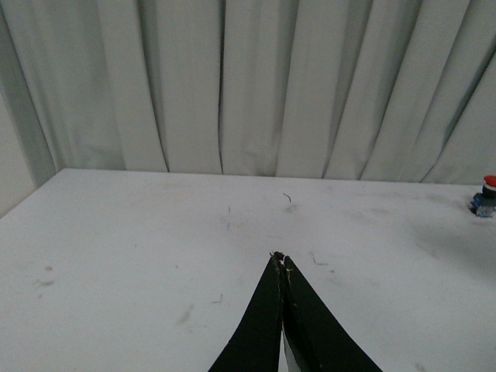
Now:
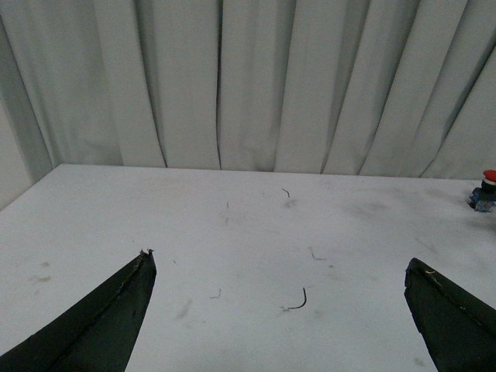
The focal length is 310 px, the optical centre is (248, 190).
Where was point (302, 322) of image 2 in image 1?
hidden
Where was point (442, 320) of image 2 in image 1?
on the gripper
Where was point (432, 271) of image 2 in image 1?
on the gripper
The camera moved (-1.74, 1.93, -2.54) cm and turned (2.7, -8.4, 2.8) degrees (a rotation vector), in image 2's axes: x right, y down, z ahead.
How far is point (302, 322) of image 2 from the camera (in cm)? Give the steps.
Same point in image 1: hidden, so can't triangulate
Depth ≈ 37.4 cm
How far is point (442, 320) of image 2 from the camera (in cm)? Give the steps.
Same point in image 1: it moves with the camera, so can't triangulate
Depth ≈ 8.2 cm
